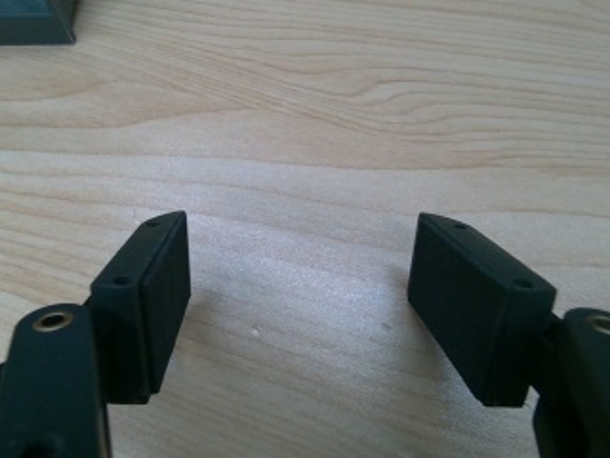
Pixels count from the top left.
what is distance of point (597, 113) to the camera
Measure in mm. 143 millimetres.
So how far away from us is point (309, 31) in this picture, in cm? 16.3 centimetres.
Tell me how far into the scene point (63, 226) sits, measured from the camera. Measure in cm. 11.9 centimetres.
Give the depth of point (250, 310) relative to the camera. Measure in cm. 10.8 centimetres.
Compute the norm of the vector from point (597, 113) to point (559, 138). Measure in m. 0.018 metres.
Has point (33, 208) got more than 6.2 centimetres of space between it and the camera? Yes.
